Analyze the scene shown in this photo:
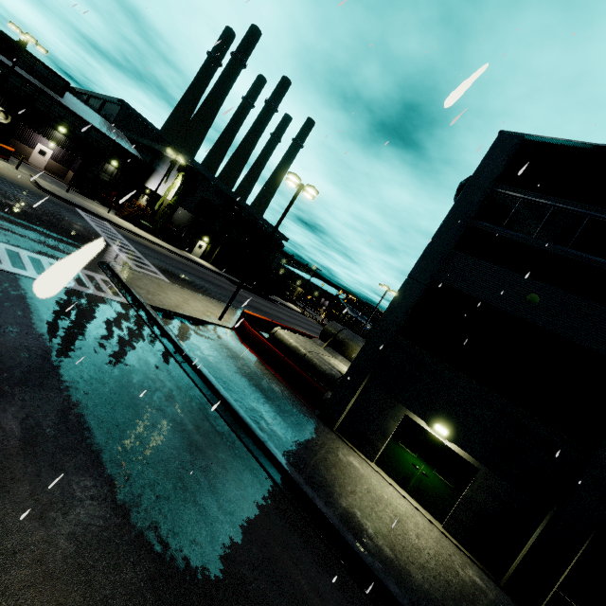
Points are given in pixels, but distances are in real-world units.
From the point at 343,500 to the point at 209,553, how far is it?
17.9ft

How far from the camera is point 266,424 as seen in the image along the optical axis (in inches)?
441

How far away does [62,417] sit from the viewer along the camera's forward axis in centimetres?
614

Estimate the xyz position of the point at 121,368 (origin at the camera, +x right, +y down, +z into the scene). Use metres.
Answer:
(-5.27, 1.91, 8.81)

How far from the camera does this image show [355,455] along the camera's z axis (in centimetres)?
1239

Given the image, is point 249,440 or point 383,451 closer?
point 249,440

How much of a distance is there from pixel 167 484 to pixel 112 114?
71209 mm

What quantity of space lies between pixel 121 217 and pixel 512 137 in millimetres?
38431

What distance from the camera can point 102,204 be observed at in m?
37.7

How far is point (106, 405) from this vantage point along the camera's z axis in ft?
23.4

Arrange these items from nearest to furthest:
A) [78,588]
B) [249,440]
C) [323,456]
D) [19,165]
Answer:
[78,588]
[249,440]
[323,456]
[19,165]

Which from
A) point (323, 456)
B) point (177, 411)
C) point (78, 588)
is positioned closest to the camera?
point (78, 588)

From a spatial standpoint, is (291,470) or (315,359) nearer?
(291,470)

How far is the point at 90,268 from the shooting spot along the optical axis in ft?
49.4

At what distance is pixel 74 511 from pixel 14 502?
0.78 m

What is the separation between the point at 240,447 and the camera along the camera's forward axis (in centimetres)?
862

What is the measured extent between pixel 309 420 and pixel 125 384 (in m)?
7.55

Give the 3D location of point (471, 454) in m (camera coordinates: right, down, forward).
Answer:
(6.07, 5.49, 10.94)

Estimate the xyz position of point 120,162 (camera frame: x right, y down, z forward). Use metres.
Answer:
(-24.14, -18.62, 40.12)

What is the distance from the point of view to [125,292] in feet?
47.9

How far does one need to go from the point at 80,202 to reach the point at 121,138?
19189mm

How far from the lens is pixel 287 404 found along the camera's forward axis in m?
13.4

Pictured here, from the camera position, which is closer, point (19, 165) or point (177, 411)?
point (177, 411)
